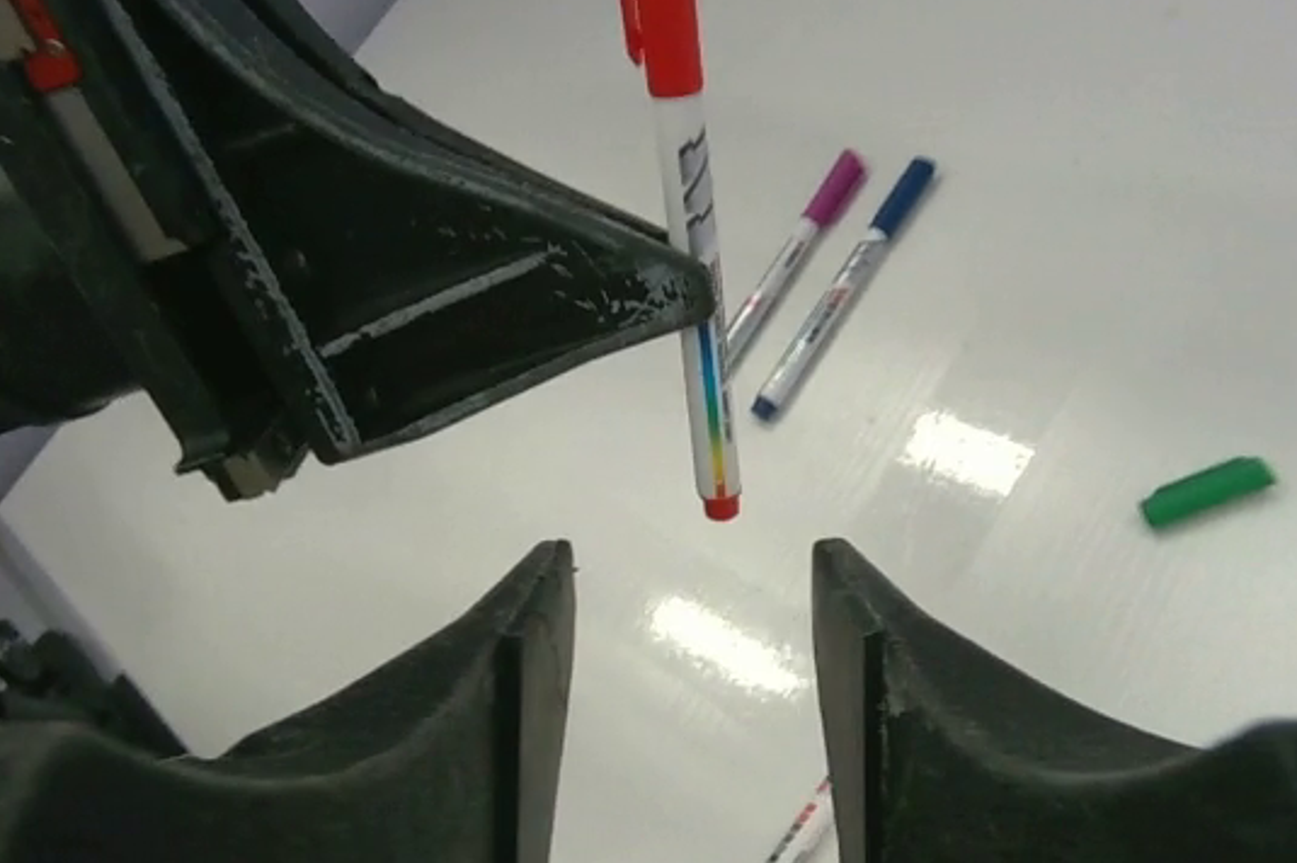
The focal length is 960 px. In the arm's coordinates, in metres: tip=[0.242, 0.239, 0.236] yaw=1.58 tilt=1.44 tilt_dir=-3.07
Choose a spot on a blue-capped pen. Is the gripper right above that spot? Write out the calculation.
Blue-capped pen: pixel (815, 335)
Going straight down, the gripper lands at: (957, 802)
Gap right in the image ≈ -0.031 m
Gap up in the image ≈ 0.194 m
Image right, in the arm's axes = (cos(yaw), sin(yaw)) = (cos(1.58), sin(1.58)) = (-0.009, 1.000)
Image up, in the arm's axes = (-sin(yaw), cos(yaw)) = (-1.000, -0.009)
Move = gap right × image right + gap up × image up = -0.031 × (-0.009, 1.000) + 0.194 × (-1.000, -0.009) = (-0.194, -0.033) m
New position = tip + move = (0.242, 0.239) + (-0.194, -0.033) = (0.048, 0.206) m
Length of the move = √((-0.194)² + (-0.033)²) = 0.197 m
Lined up (within 0.02 m)? 0.197 ≥ 0.02, so no
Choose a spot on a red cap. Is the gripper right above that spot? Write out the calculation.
Red cap: pixel (660, 8)
Going straight down, the gripper lands at: (957, 802)
Gap right in the image ≈ 0.008 m, ignoring height (the point only appears left of the landing spot because of the viewpoint)
Gap up in the image ≈ 0.092 m
Image right, in the arm's axes = (cos(yaw), sin(yaw)) = (cos(1.58), sin(1.58)) = (-0.009, 1.000)
Image up, in the arm's axes = (-sin(yaw), cos(yaw)) = (-1.000, -0.009)
Move = gap right × image right + gap up × image up = 0.008 × (-0.009, 1.000) + 0.092 × (-1.000, -0.009) = (-0.092, 0.007) m
New position = tip + move = (0.242, 0.239) + (-0.092, 0.007) = (0.150, 0.246) m
Length of the move = √((-0.092)² + 0.007²) = 0.092 m
Lined up (within 0.02 m)? 0.092 ≥ 0.02, so no
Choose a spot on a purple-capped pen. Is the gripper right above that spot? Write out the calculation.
Purple-capped pen: pixel (847, 173)
Going straight down, the gripper lands at: (957, 802)
Gap right in the image ≈ -0.007 m
Gap up in the image ≈ 0.277 m
Image right, in the arm's axes = (cos(yaw), sin(yaw)) = (cos(1.58), sin(1.58)) = (-0.009, 1.000)
Image up, in the arm's axes = (-sin(yaw), cos(yaw)) = (-1.000, -0.009)
Move = gap right × image right + gap up × image up = -0.007 × (-0.009, 1.000) + 0.277 × (-1.000, -0.009) = (-0.277, -0.009) m
New position = tip + move = (0.242, 0.239) + (-0.277, -0.009) = (-0.035, 0.230) m
Length of the move = √((-0.277)² + (-0.009)²) = 0.277 m
Lined up (within 0.02 m)? 0.277 ≥ 0.02, so no
